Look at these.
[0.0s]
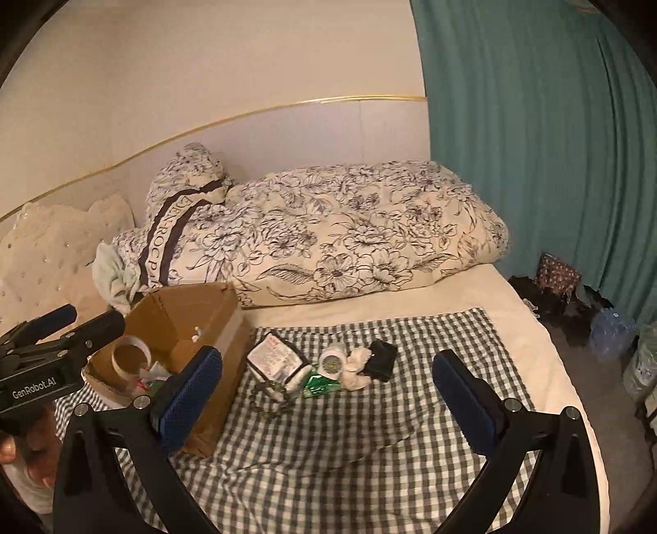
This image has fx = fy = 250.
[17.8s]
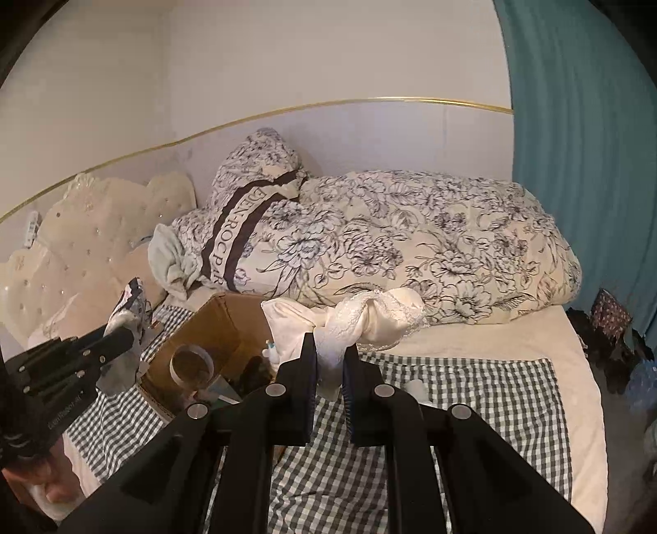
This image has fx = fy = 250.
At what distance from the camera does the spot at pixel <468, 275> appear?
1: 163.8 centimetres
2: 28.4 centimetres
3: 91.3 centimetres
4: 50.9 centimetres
4
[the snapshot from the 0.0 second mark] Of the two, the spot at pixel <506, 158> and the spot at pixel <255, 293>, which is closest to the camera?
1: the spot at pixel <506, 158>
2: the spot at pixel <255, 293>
2
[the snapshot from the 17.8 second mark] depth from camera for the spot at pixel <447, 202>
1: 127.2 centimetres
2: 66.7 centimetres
2
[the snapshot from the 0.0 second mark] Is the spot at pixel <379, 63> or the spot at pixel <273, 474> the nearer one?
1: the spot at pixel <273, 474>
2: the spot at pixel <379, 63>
1
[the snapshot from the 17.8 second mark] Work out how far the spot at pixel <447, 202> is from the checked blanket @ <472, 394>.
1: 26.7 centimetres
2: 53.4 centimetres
2
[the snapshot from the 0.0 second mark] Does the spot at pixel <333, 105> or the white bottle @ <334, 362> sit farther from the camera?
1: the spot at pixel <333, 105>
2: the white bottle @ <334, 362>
1
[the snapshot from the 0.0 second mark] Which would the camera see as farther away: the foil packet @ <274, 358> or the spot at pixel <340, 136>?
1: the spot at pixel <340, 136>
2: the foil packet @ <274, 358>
1
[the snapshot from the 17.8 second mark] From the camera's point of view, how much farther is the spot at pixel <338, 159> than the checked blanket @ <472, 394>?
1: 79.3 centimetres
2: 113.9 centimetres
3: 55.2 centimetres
1
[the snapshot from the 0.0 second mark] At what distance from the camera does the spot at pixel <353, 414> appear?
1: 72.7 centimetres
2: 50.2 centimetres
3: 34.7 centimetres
3
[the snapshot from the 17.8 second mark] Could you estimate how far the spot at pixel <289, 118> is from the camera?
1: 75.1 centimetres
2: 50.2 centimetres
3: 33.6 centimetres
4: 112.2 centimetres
4
